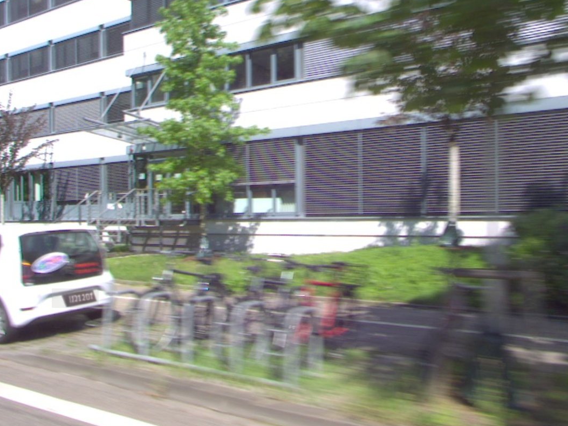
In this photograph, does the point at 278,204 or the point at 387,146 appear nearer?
the point at 387,146

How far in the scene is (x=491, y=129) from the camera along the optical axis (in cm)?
414

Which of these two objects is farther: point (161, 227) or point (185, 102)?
point (161, 227)

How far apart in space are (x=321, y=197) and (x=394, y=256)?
6.30 m

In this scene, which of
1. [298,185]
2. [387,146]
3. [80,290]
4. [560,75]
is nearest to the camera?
[560,75]

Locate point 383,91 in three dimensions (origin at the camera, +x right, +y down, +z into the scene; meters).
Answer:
(0.90, -1.06, 4.75)

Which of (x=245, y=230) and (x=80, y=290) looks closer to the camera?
(x=80, y=290)

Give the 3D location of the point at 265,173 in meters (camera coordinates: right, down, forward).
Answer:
(-0.63, -1.32, 18.64)

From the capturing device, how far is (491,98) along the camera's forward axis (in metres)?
4.11

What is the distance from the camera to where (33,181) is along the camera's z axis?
29.0m

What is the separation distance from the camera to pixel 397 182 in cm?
1559

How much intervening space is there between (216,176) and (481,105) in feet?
36.4

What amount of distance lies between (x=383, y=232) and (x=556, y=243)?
724 centimetres

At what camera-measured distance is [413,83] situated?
4.66m

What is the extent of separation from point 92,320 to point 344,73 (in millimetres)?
5877

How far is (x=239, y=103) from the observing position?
1532 cm

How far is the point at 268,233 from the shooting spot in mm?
18096

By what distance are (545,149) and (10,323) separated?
12535 mm

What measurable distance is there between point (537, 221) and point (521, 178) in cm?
475

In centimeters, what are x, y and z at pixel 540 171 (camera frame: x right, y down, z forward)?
(658, -101, 1334)

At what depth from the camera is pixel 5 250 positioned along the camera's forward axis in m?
6.97

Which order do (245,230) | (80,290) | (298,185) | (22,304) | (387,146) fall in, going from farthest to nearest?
1. (245,230)
2. (298,185)
3. (387,146)
4. (80,290)
5. (22,304)

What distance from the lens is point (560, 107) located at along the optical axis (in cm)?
1296
